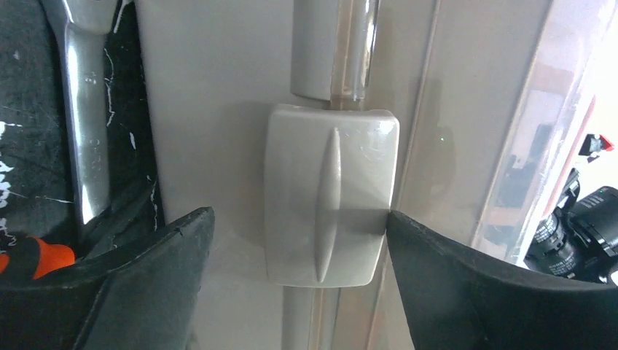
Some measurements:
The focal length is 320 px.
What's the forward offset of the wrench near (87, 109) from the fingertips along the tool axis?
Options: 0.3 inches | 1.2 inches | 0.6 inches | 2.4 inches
1.2 inches
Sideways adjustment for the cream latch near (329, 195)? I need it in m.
Right: 0.014 metres
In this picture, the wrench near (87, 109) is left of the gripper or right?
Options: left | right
left
